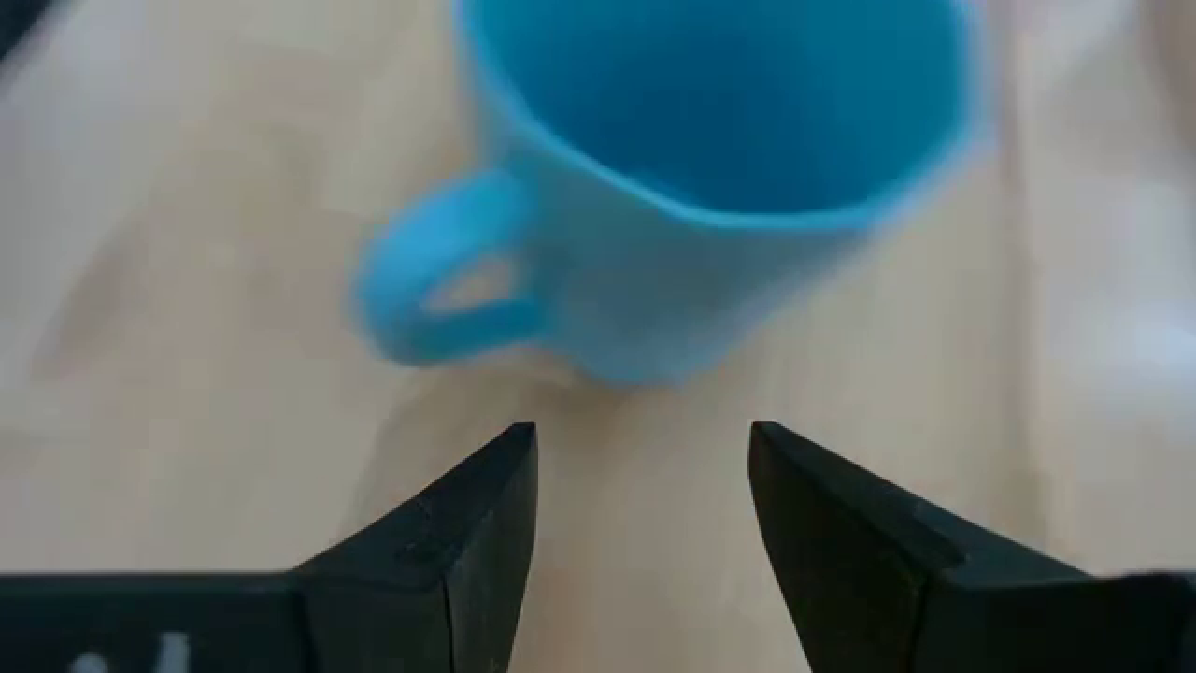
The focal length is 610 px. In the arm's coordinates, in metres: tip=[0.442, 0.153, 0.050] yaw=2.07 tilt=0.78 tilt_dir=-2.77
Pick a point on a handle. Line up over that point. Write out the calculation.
Handle: at (462, 225)
Spot straight below the gripper: (605, 497)
Offset right in the picture ≈ -0.035 m
Offset up in the picture ≈ 0.029 m
Picture right, in the arm's axes = (cos(yaw), sin(yaw)) = (cos(2.07), sin(2.07)) = (-0.479, 0.878)
Picture up, in the arm's axes = (-sin(yaw), cos(yaw)) = (-0.878, -0.479)
Move = offset right * picture right + offset up * picture up = -0.035 * (-0.479, 0.878) + 0.029 * (-0.878, -0.479) = (-0.009, -0.045) m
New position = tip + move = (0.442, 0.153) + (-0.009, -0.045) = (0.433, 0.108) m
Distance to move = sqrt((-0.009)^2 + (-0.045)^2) = 0.046 m
Lined up before moving (within 0.02 m)? 0.046 >= 0.02, so no
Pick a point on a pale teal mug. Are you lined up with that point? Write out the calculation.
Pale teal mug: at (716, 131)
Spot straight below the gripper: (605, 497)
Offset right in the picture ≈ 0.026 m
Offset up in the picture ≈ 0.094 m
Picture right, in the arm's axes = (cos(yaw), sin(yaw)) = (cos(2.07), sin(2.07)) = (-0.479, 0.878)
Picture up, in the arm's axes = (-sin(yaw), cos(yaw)) = (-0.878, -0.479)
Move = offset right * picture right + offset up * picture up = 0.026 * (-0.479, 0.878) + 0.094 * (-0.878, -0.479) = (-0.095, -0.022) m
New position = tip + move = (0.442, 0.153) + (-0.095, -0.022) = (0.347, 0.131) m
Distance to move = sqrt((-0.095)^2 + (-0.022)^2) = 0.098 m
Lined up (within 0.02 m)? 0.098 >= 0.02, so no
